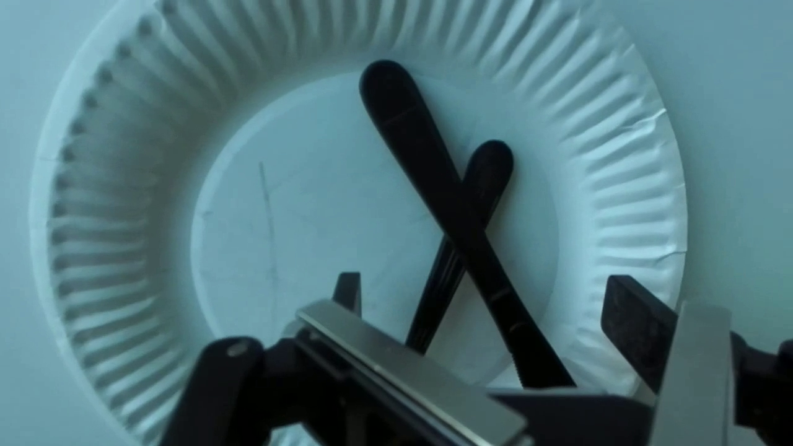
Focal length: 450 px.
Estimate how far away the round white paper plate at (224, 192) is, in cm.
15.2
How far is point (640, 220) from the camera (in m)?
0.169
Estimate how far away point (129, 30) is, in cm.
13.0
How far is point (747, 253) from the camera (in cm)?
19.2
